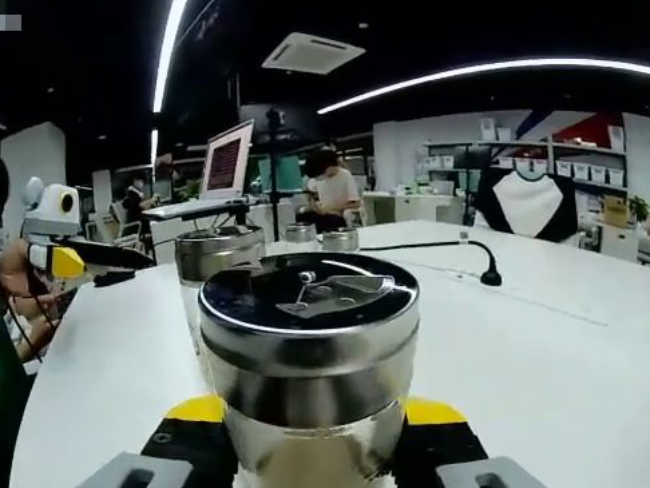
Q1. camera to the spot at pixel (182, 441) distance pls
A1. 57 mm

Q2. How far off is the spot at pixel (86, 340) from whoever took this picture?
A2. 236 mm

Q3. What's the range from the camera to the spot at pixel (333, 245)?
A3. 336 mm

